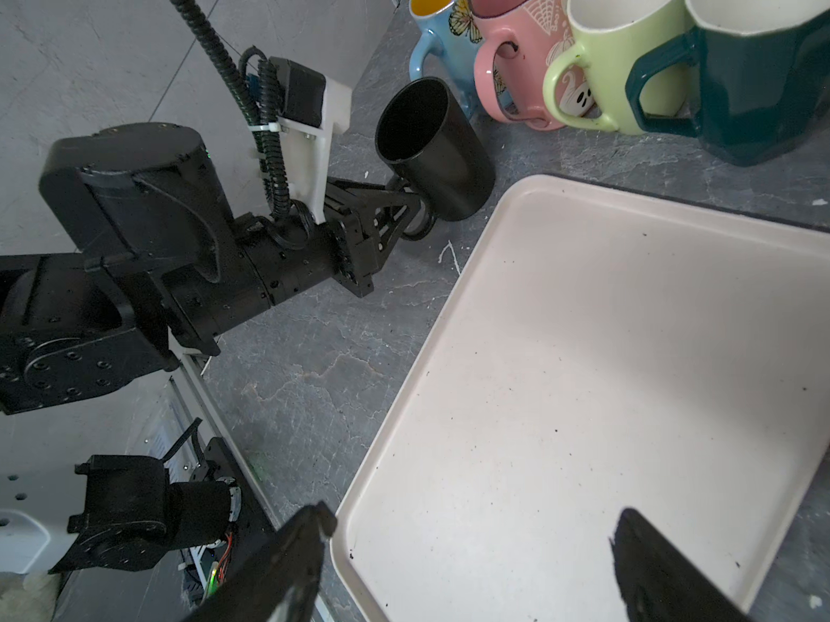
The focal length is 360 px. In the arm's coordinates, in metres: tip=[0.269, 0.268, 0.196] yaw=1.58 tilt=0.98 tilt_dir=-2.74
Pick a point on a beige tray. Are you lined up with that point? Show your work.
Beige tray: at (641, 361)
Going straight down, the gripper lands at: (596, 497)
Error right in the image ~ 0.043 m
Error up in the image ~ 0.082 m
Image right, in the arm's axes = (cos(yaw), sin(yaw)) = (cos(1.58), sin(1.58)) = (-0.009, 1.000)
Image up, in the arm's axes = (-sin(yaw), cos(yaw)) = (-1.000, -0.009)
Move = error right * image right + error up * image up = 0.043 * (-0.009, 1.000) + 0.082 * (-1.000, -0.009) = (-0.082, 0.042) m
Goal = tip + move = (0.269, 0.268) + (-0.082, 0.042) = (0.187, 0.310) m
Distance to move = sqrt((-0.082)**2 + 0.042**2) = 0.092 m
Lined up (within 0.02 m)? 0.092 >= 0.02, so no
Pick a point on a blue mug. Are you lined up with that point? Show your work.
Blue mug: at (450, 34)
Going straight down, the gripper lands at: (596, 497)
Error right in the image ~ -0.055 m
Error up in the image ~ 0.355 m
Image right, in the arm's axes = (cos(yaw), sin(yaw)) = (cos(1.58), sin(1.58)) = (-0.009, 1.000)
Image up, in the arm's axes = (-sin(yaw), cos(yaw)) = (-1.000, -0.009)
Move = error right * image right + error up * image up = -0.055 * (-0.009, 1.000) + 0.355 * (-1.000, -0.009) = (-0.355, -0.058) m
Goal = tip + move = (0.269, 0.268) + (-0.355, -0.058) = (-0.086, 0.210) m
Distance to move = sqrt((-0.355)**2 + (-0.058)**2) = 0.360 m
Lined up (within 0.02 m)? 0.360 >= 0.02, so no
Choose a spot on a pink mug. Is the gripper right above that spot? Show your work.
Pink mug: at (524, 30)
Going straight down, the gripper lands at: (596, 497)
Error right in the image ~ 0.013 m, ignoring height (the point only appears left of the landing spot because of the viewpoint)
Error up in the image ~ 0.294 m
Image right, in the arm's axes = (cos(yaw), sin(yaw)) = (cos(1.58), sin(1.58)) = (-0.009, 1.000)
Image up, in the arm's axes = (-sin(yaw), cos(yaw)) = (-1.000, -0.009)
Move = error right * image right + error up * image up = 0.013 * (-0.009, 1.000) + 0.294 * (-1.000, -0.009) = (-0.294, 0.010) m
Goal = tip + move = (0.269, 0.268) + (-0.294, 0.010) = (-0.025, 0.278) m
Distance to move = sqrt((-0.294)**2 + 0.010**2) = 0.294 m
Lined up (within 0.02 m)? 0.294 >= 0.02, so no
